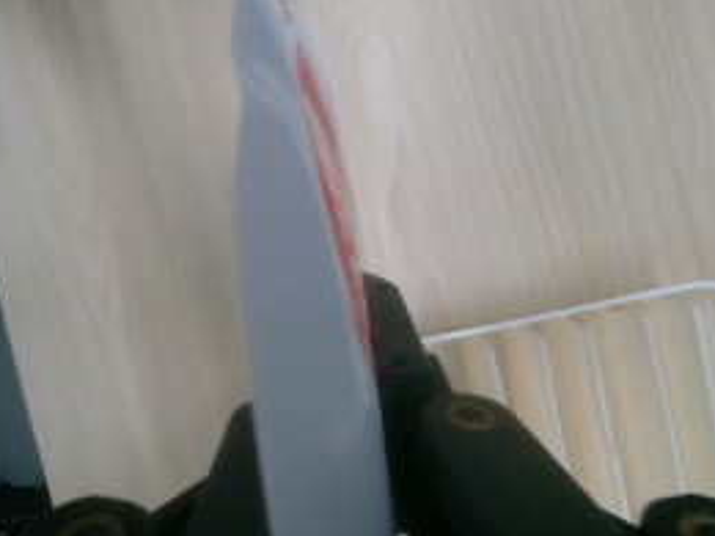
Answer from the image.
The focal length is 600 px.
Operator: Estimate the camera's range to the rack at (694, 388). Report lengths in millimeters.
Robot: Approximately 328 millimeters.
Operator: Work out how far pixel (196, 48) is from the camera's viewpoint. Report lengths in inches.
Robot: 13.9 inches.
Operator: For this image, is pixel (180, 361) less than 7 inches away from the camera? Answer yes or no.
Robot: No
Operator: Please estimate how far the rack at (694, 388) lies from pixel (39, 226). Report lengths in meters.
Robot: They're about 0.375 meters apart.
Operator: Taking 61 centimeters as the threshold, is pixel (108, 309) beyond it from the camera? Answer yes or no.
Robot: No
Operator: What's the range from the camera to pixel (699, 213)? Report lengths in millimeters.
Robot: Roughly 392 millimeters from the viewpoint.
